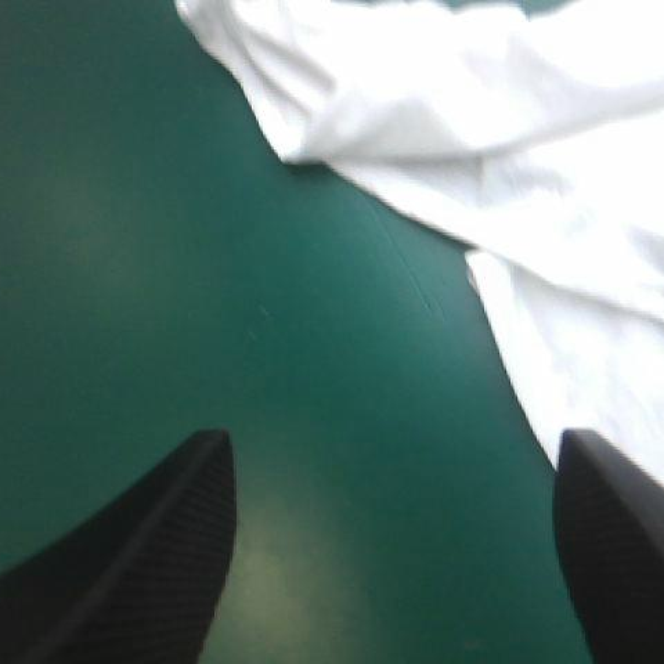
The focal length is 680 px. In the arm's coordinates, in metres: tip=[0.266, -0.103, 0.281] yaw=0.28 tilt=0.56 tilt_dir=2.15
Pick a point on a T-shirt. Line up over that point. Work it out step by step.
T-shirt: at (620, 209)
Going straight down, the gripper lands at: (478, 436)
Error right in the picture ≈ 0.070 m
Error up in the picture ≈ 0.101 m
Picture right, in the arm's axes = (cos(yaw), sin(yaw)) = (cos(0.28), sin(0.28)) = (0.961, 0.276)
Picture up, in the arm's axes = (-sin(yaw), cos(yaw)) = (-0.276, 0.961)
Move = error right × picture right + error up × picture up = 0.070 × (0.961, 0.276) + 0.101 × (-0.276, 0.961) = (0.039, 0.116) m
Goal = tip + move = (0.266, -0.103) + (0.039, 0.116) = (0.305, 0.013) m
Length of the move = √(0.039² + 0.116²) = 0.122 m
Lined up already (within 0.02 m)? 0.122 ≥ 0.02, so no
